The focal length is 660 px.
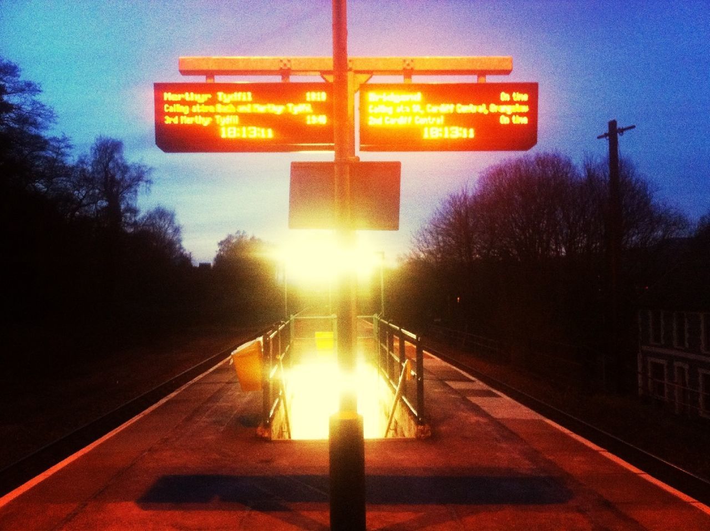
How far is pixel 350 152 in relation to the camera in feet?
19.7

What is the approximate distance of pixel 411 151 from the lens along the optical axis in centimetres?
663

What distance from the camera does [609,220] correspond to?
2097 centimetres

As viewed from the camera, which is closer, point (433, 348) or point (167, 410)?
point (167, 410)

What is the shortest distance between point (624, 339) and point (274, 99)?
29862 millimetres

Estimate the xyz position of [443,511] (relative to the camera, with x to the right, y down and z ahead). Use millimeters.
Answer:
(837, 2323, 6246)

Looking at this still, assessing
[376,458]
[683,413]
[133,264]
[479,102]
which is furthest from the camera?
[133,264]

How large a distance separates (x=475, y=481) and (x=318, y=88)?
4.49 m

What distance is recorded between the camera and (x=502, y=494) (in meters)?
6.73

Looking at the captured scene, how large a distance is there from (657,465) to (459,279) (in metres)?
36.6

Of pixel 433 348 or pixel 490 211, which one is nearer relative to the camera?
pixel 433 348

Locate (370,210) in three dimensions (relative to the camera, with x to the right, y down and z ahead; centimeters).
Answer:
(15, -51, 611)

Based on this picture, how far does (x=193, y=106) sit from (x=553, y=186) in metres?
36.9

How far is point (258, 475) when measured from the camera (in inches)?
291

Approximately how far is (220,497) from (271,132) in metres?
3.68

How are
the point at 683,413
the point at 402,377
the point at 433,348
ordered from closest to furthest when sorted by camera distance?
the point at 402,377 → the point at 683,413 → the point at 433,348

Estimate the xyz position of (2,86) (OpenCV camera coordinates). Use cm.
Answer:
(-1683, -855, 3153)

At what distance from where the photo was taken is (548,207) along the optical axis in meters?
40.2

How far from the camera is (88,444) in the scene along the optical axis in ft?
33.4

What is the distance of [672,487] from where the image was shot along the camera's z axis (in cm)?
700

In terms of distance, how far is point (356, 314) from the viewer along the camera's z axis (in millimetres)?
5992

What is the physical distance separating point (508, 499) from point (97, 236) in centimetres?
4315

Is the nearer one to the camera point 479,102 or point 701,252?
point 479,102
